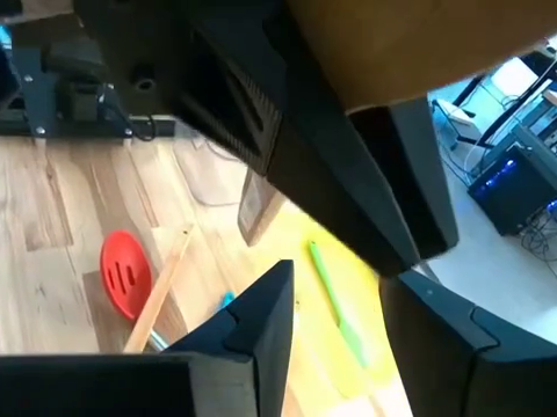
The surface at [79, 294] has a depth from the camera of 41 cm.
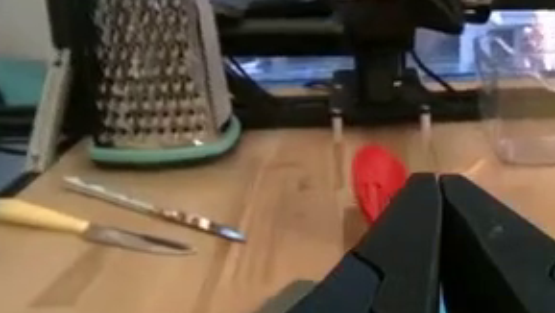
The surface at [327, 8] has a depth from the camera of 112 cm.
